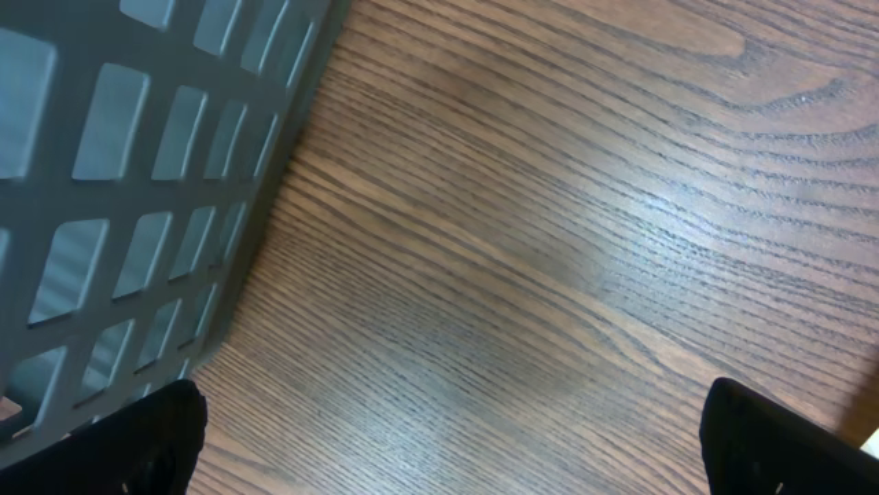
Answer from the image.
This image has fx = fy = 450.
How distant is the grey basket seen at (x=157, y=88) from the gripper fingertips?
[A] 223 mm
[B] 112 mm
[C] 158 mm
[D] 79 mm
[B]
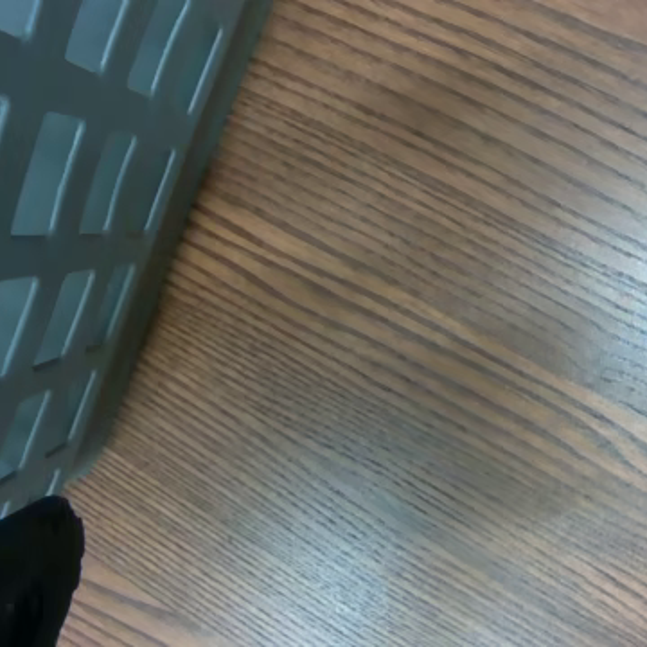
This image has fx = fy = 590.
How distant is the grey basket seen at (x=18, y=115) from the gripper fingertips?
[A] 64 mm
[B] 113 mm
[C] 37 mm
[B]
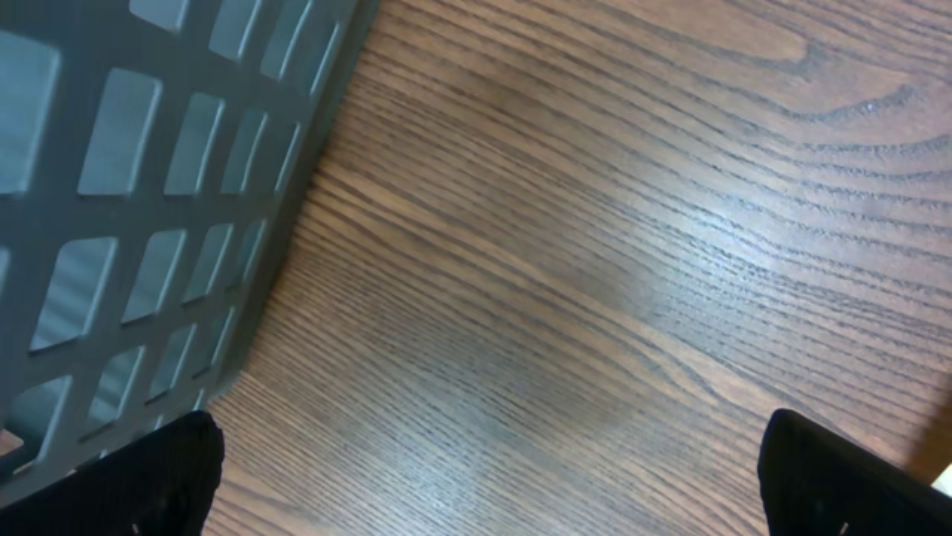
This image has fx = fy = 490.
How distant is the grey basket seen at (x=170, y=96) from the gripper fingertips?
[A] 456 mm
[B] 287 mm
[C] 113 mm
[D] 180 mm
[C]
